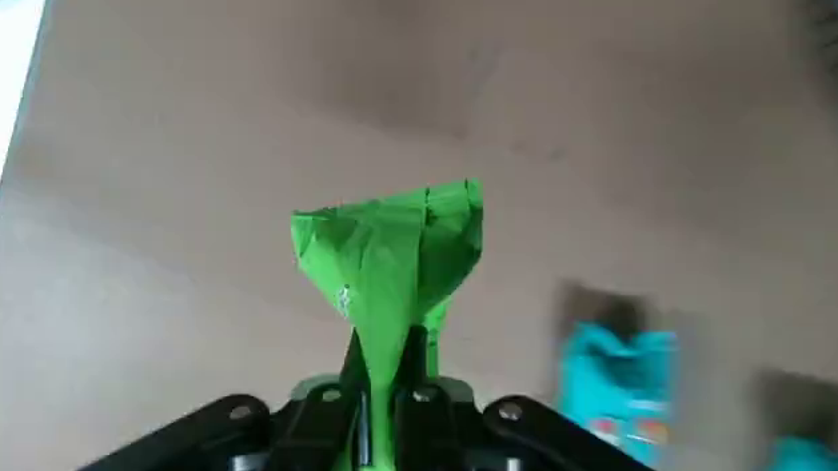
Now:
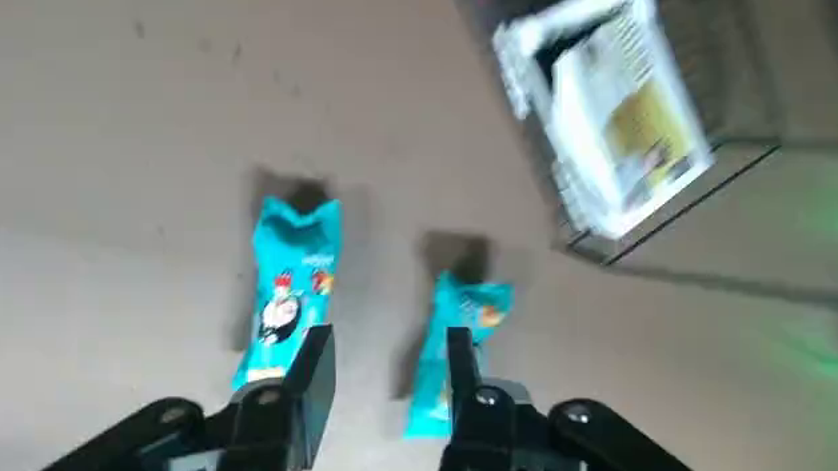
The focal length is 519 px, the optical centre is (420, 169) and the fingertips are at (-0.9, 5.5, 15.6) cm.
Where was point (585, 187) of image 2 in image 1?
out of view
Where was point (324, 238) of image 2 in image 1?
[654, 378]
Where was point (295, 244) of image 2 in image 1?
[620, 385]
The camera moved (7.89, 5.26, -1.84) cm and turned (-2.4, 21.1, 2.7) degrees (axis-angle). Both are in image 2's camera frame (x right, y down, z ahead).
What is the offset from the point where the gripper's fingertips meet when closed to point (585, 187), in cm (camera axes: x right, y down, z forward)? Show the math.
Same point in image 1: out of view, so can't triangulate
Estimated depth ≈ 34.5 cm
Right of the camera = (x − centre x) × depth / focal length = (585 − 420) × 34.5 / 519 = 11.0 cm
Down from the camera = (y − centre y) × depth / focal length = (187 − 169) × 34.5 / 519 = 1.2 cm
Offset = (right, down, depth) − fingertips = (11.0, 1.2, 34.5) − (-0.9, 5.5, 15.6) = (11.9, -4.3, 18.9) cm
Between the fingers? no
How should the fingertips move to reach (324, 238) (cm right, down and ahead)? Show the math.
Same point in image 1: (654, 378)
Lens distortion: small
Corrected for the turn = (654, 378) rotated by (2.4, -21.1, -2.7) degrees = (455, 330)
Disparity in x = 455 − 324 = 131 px
Pixels from centre = 455 − 420 = 35 px
Depth = (focal length × move right − pixels from centre × move ahead) / disparity = (519 × 7.89 − 35 × (-1.84)) / 131 = (4094.91 − (-64.4)) / 131 = 4159.31 / 131 = 31.8 cm
Right of the camera = (x − centre x) × depth / focal length = (324 − 420) × 31.8 / 519 = -5.9 cm
Down from the camera = (y − centre y) × depth / focal length = (238 − 169) × 31.8 / 519 = 4.2 cm
Offset = (right, down, depth) − fingertips = (-5.9, 4.2, 31.8) − (-0.9, 5.5, 15.6) = (-5.0, -1.3, 16.2) cm
Between the fingers? no
